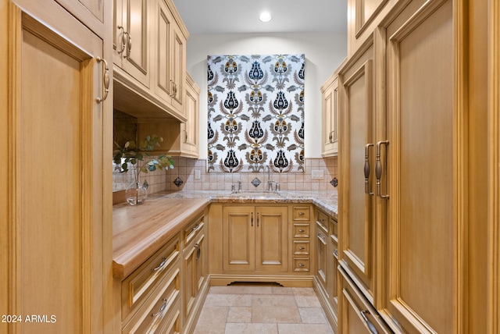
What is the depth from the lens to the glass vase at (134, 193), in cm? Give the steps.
Edge pixels: (134, 182), (134, 205)
True size across the view ~ 17.8 cm
Size in pixels = 205 - 182 = 23 px
Focal length ~ 270 px
Depth = focal length * true size / size in pixels = 270 * 17.8 / 23 = 209.0 cm
